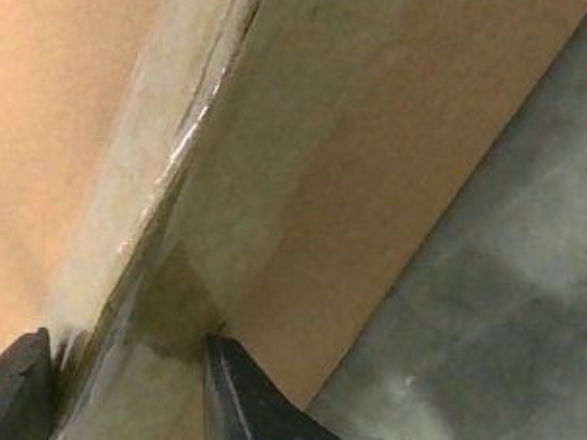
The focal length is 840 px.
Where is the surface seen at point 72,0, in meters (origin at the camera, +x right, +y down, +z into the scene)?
(-0.041, -0.041, 0.153)

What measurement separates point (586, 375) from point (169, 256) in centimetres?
6.6

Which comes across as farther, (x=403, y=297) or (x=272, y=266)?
(x=403, y=297)

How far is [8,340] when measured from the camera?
16.2 centimetres

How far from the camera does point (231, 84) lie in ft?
0.360

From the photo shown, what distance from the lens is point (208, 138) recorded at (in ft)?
0.371

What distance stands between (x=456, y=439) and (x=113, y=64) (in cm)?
8.8

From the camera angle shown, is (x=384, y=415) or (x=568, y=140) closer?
(x=568, y=140)

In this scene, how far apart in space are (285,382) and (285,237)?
0.140 feet

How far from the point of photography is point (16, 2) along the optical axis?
0.568 feet

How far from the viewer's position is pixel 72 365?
5.17 inches

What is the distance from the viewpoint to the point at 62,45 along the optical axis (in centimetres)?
15.5

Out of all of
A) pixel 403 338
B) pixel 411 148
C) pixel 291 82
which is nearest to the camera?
pixel 291 82

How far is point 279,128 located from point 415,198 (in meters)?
0.038

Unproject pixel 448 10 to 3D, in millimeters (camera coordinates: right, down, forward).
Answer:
(21, -29, 123)

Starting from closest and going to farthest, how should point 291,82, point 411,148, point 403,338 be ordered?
point 291,82 < point 411,148 < point 403,338

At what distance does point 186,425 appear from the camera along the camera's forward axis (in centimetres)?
15.5

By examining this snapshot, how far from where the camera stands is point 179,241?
0.122 meters

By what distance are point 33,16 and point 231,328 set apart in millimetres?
76

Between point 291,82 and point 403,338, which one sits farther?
point 403,338

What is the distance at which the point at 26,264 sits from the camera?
159 mm

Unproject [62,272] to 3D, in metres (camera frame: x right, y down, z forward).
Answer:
(-0.041, 0.009, 0.144)

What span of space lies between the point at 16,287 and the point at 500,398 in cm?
9.2
